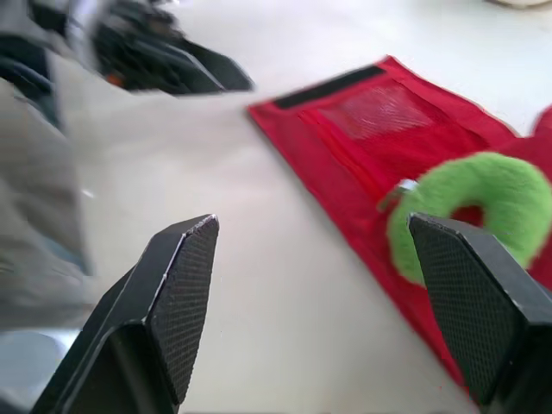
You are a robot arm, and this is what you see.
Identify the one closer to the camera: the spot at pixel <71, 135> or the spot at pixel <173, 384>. The spot at pixel <173, 384>.
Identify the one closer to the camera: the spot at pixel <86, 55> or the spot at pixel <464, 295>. The spot at pixel <464, 295>.
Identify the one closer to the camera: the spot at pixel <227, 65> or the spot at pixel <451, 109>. The spot at pixel <227, 65>.
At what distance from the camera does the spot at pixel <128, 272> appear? ~68 mm.
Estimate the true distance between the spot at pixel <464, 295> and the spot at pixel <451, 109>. ~283 mm.
